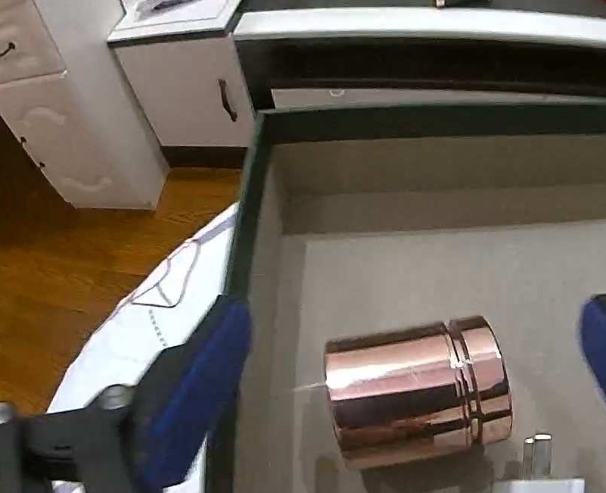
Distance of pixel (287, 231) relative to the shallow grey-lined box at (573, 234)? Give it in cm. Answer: 13.2 centimetres
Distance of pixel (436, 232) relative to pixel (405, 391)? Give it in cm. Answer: 9.6 centimetres
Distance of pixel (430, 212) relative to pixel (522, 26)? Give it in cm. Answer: 75.4 centimetres
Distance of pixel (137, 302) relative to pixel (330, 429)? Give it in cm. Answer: 10.9 centimetres
